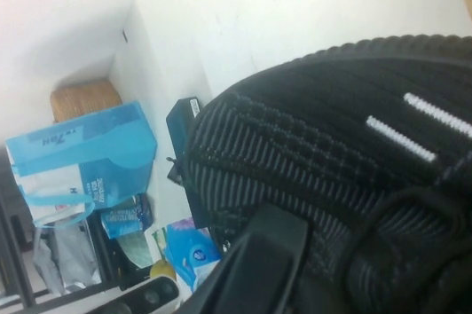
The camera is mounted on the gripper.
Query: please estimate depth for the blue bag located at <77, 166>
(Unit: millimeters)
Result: Around 1150 mm.
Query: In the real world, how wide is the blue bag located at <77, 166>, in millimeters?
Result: Around 208 mm.
